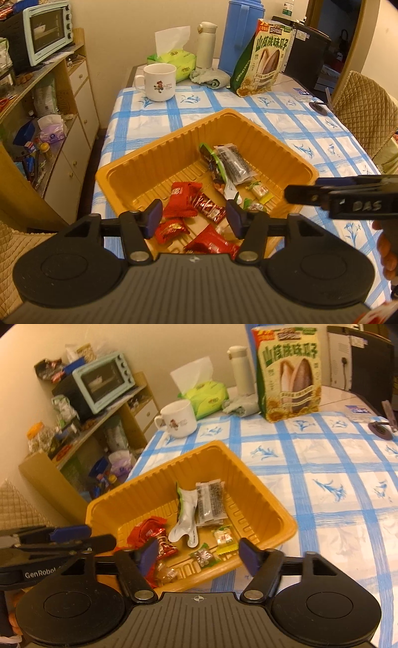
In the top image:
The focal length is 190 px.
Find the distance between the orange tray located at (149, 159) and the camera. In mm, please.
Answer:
Around 263 mm.
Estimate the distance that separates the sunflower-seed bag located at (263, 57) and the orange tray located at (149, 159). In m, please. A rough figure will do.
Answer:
Around 0.44 m.
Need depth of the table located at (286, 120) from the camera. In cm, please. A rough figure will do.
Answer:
Around 48 cm.
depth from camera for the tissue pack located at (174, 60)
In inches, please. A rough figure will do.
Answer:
Around 20 in.
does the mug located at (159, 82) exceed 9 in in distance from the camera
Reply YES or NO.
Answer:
YES.
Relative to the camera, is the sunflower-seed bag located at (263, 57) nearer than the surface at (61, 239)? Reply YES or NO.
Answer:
NO.
